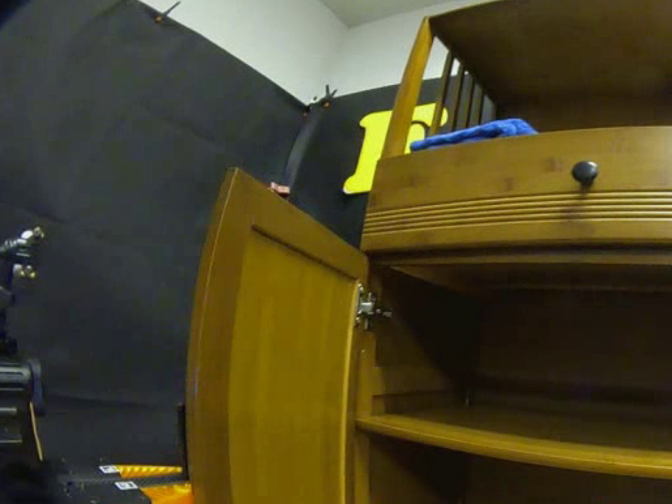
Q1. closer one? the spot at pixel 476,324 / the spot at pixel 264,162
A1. The spot at pixel 476,324

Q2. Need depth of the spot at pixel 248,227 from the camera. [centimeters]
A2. ~36.1 centimeters

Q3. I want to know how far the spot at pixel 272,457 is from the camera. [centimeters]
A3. ~34.9 centimeters

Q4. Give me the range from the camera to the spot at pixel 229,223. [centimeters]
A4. ~34.1 centimeters

